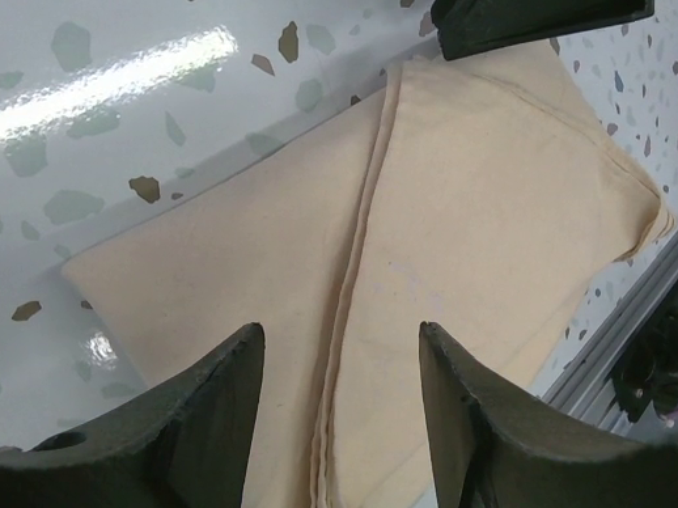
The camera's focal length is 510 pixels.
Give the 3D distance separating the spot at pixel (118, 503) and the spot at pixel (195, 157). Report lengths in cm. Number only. 19.6
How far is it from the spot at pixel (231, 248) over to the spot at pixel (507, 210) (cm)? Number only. 15.1
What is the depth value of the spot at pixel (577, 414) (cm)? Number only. 44.6
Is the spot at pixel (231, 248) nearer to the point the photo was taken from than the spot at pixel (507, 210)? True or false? true
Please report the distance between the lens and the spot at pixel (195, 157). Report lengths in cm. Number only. 23.8
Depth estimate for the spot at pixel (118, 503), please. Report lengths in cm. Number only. 6.1
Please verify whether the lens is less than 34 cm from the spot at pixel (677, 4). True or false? false
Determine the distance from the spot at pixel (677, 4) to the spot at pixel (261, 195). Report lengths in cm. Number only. 52.8
